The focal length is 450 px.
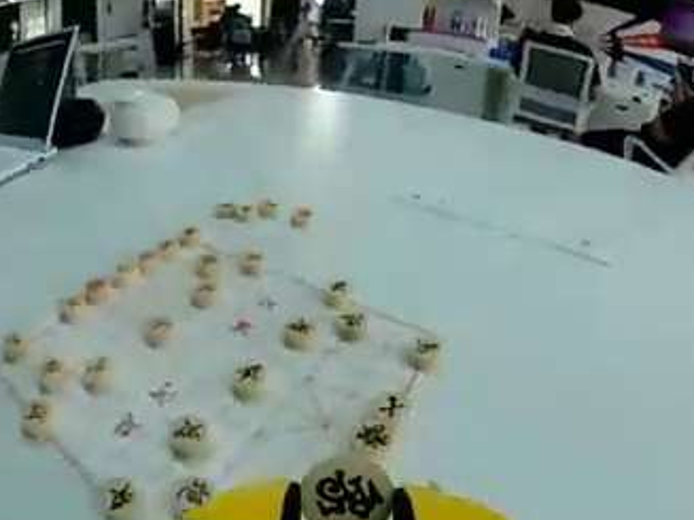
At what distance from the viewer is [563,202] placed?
0.620 metres

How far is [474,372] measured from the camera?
12.51 inches

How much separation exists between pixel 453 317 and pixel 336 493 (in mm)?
282

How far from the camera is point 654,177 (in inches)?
31.99

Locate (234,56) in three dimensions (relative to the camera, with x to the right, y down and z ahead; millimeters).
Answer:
(-1486, -2720, 5401)

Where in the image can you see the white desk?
(654, 400)

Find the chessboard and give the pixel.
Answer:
(213, 383)

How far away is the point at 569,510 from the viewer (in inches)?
8.45

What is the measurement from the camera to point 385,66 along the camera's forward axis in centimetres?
395.4

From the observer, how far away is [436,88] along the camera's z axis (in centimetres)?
321.8

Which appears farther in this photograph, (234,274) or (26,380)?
(234,274)

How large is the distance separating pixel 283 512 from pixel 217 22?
641.6 centimetres

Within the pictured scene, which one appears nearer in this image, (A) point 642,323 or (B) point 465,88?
(A) point 642,323

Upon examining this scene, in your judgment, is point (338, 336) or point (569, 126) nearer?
point (338, 336)

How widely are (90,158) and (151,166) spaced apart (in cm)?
16.3

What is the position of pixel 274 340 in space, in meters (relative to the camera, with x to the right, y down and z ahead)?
(-0.055, 0.062, 0.337)

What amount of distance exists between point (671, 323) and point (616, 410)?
0.169m

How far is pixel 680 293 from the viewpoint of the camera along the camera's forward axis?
0.424 metres

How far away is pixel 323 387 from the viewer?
29.9 cm
